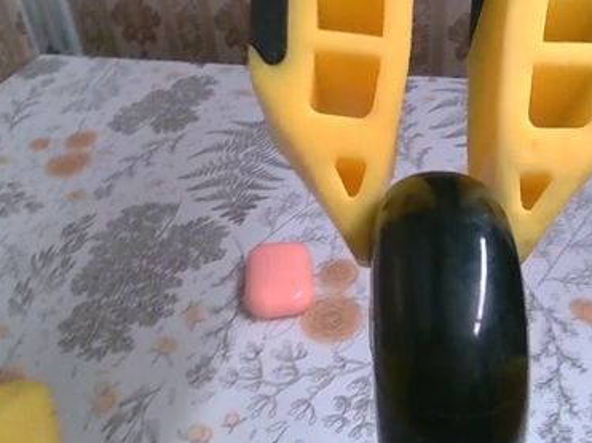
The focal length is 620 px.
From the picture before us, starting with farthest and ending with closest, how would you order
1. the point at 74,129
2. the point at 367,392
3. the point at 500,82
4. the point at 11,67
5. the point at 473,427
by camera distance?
1. the point at 11,67
2. the point at 74,129
3. the point at 367,392
4. the point at 500,82
5. the point at 473,427

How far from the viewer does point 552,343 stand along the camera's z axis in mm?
370

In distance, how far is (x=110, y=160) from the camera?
575mm

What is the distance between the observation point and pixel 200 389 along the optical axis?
37.4cm

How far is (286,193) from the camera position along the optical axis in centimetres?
51.2

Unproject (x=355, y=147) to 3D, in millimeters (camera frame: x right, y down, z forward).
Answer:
(9, -12, 98)

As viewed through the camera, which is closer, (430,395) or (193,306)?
(430,395)

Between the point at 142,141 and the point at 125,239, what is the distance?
14.3 centimetres

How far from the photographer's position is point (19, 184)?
0.56m

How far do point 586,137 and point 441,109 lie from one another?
1.699 ft

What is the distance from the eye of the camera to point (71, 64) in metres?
0.75

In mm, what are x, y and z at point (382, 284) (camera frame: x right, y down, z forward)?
(11, 8, 82)

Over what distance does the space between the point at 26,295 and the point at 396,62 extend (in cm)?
41.4

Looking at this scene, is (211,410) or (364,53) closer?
(364,53)

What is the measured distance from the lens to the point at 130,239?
0.48m

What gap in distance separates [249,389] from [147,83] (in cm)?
42.8

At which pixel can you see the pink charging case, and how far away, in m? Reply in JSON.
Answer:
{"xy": [278, 279], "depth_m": 0.409}

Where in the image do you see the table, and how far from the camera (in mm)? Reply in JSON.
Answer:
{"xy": [71, 274], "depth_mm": 461}

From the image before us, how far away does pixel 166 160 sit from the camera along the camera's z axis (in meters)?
0.57
